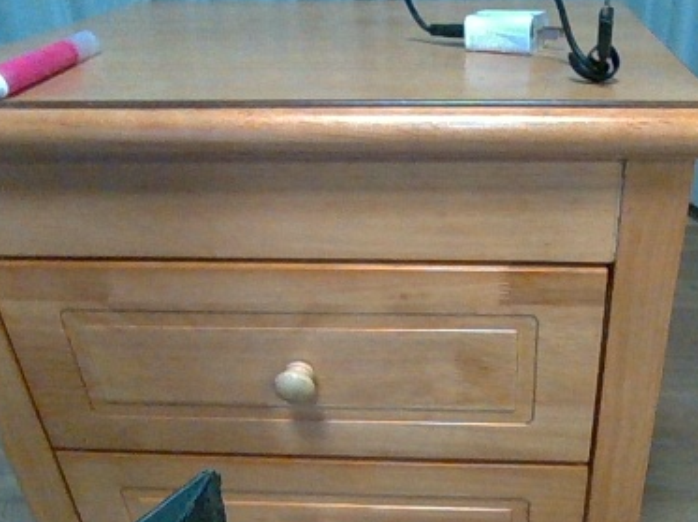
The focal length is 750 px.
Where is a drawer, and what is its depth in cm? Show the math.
Pixel: (148, 356)
Edges: (18, 355), (598, 365)
Size in the image = sqrt((598 - 18)^2 + (365 - 355)^2) = 580 px
True size: about 36.6 cm
Depth = focal length * true size / size in the image = 750 * 36.6 / 580 = 47.3 cm
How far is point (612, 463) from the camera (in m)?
0.495
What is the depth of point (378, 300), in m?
0.439
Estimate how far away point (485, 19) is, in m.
0.480
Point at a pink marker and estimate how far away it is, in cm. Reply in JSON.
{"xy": [8, 79], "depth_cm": 39.2}
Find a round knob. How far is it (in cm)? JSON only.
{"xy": [294, 380], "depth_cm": 45.0}
